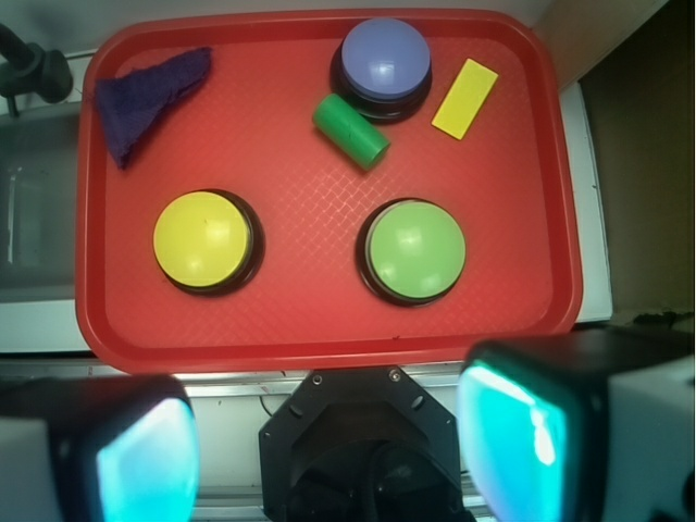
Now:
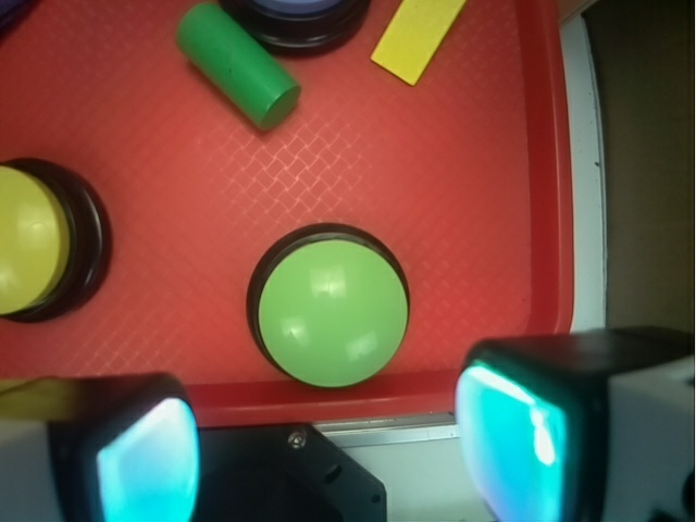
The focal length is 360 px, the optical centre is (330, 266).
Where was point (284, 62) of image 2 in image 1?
[375, 128]
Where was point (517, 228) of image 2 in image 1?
[538, 232]
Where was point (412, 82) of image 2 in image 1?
[460, 137]
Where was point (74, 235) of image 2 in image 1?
[252, 236]
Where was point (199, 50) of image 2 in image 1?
[329, 123]
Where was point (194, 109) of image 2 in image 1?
[319, 158]
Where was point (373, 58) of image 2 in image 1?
[433, 123]
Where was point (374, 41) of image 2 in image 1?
[433, 112]
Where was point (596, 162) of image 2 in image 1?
[593, 185]
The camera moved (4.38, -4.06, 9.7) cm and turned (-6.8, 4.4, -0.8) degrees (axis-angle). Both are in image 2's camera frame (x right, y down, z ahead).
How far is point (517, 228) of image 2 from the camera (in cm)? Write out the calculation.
Same point in image 1: (538, 232)
Lens distortion: small
Corrected for the turn = (538, 232) rotated by (6.8, -4.4, 0.8) degrees = (507, 193)
Disparity in y = 193 - 228 = -35 px
Pixels from centre = 193 - 266 = -73 px
Depth = (focal length * move down - pixels from centre * move ahead) / disparity = (360 * (-4.06) - (-73) * 9.7) / (-35) = (-1461.6 - (-708.1)) / (-35) = -753.5 / (-35) = 21.5 cm
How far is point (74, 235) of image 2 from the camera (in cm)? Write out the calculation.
Same point in image 1: (252, 236)
Lens distortion: too large to triangulate
Depth: about 16.6 cm
